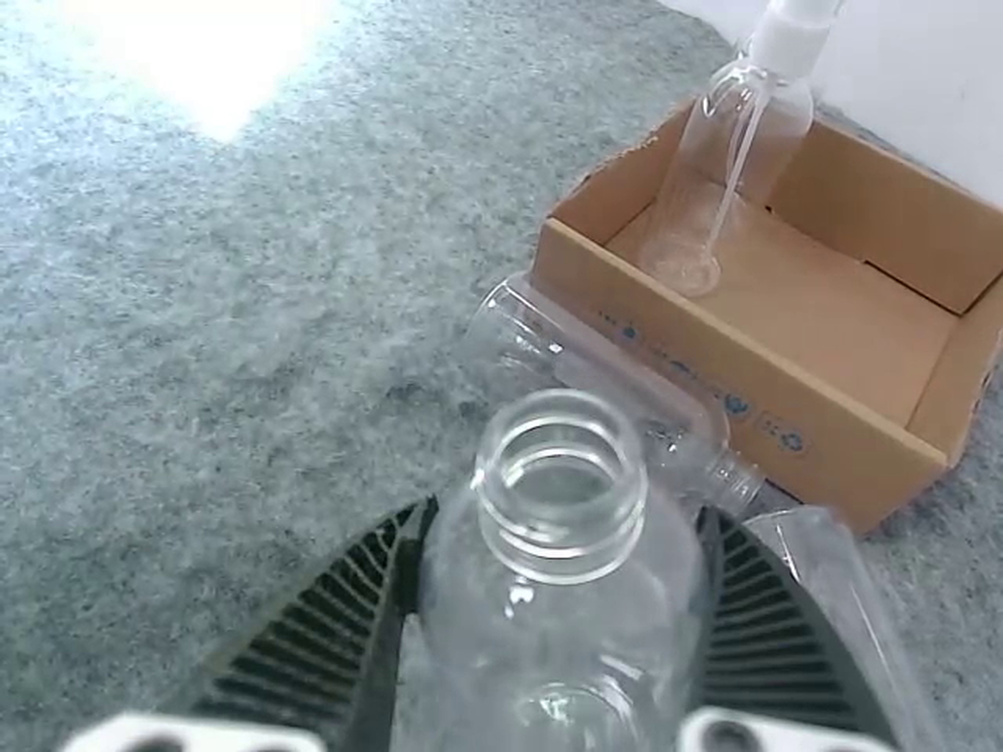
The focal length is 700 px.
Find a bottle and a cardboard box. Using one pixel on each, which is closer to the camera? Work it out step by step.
Bottle: pixel (749, 121), depth ~ 26.2 cm
Cardboard box: pixel (843, 340), depth ~ 32.7 cm
Depths: 26.2 < 32.7
Closer to the camera: bottle
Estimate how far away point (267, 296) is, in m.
0.290
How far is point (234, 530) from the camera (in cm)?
23.0
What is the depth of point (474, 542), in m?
0.112
